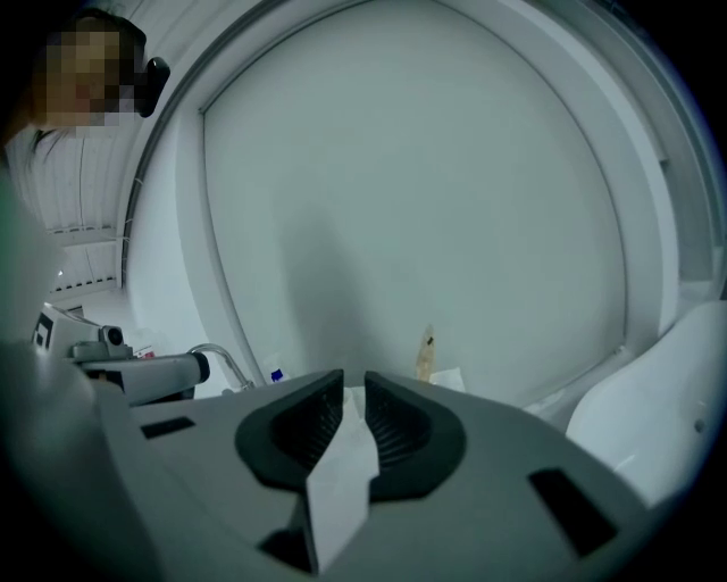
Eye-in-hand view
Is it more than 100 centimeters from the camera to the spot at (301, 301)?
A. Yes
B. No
B. No
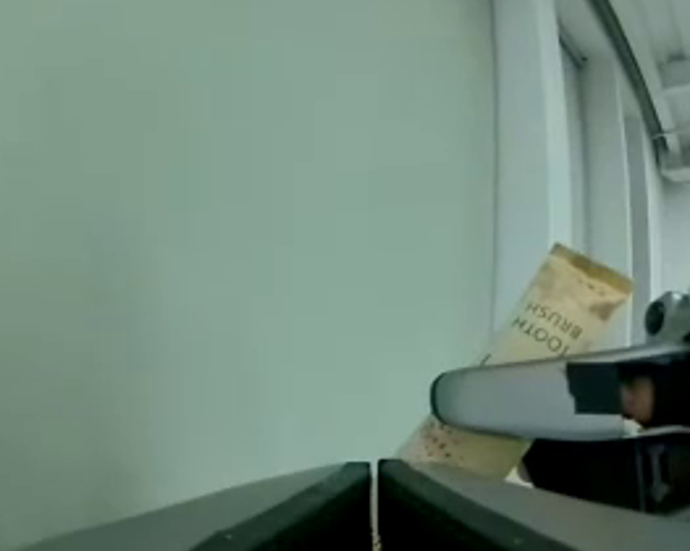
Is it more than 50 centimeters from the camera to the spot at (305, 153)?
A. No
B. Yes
B. Yes
